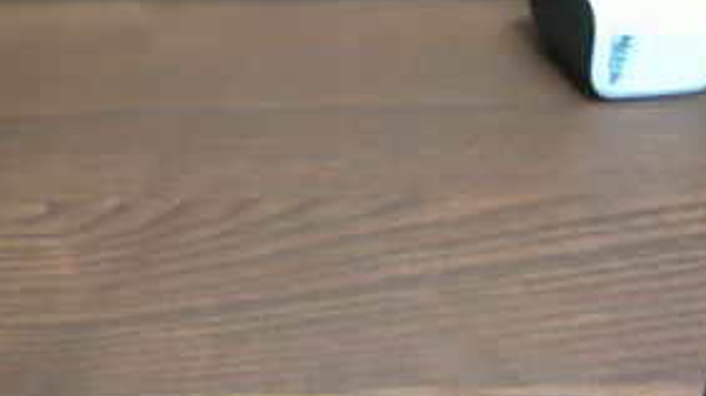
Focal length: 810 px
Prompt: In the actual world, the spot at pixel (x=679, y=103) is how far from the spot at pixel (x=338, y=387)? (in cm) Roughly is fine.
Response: 31

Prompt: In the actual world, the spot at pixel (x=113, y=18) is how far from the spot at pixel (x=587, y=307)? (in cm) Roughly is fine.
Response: 38

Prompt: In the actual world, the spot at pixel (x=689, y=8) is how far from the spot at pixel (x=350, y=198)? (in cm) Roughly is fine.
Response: 24

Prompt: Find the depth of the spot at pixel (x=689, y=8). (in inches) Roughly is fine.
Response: 19

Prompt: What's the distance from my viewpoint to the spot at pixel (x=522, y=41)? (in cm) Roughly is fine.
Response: 56

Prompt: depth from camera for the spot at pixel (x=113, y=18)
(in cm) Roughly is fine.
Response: 56

